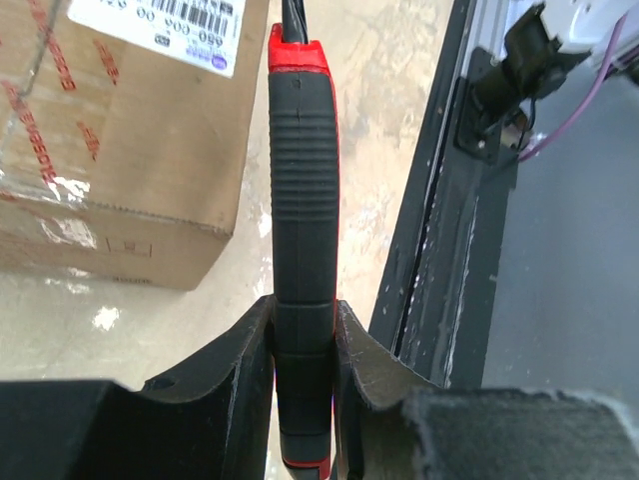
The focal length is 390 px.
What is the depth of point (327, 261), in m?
0.102
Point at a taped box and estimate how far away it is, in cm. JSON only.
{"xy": [125, 137], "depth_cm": 17.1}
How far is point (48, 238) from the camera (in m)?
0.205
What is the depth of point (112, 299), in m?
0.320
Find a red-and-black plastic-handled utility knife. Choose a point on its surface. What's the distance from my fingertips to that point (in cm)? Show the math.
Where the fingertips would meet: pixel (304, 307), depth ≈ 14.8 cm
Red-and-black plastic-handled utility knife: pixel (303, 112), depth ≈ 8.9 cm
Forward = object depth - fingertip depth = 8.9 - 14.8 = -5.9 cm
Right of the fingertips ≈ 0.3 cm
Down from the fingertips ≈ -5.4 cm
Straight-line distance = √(forward² + right² + down²) = √((-5.9)² + 0.3² + (-5.4)²) = 8.0 cm
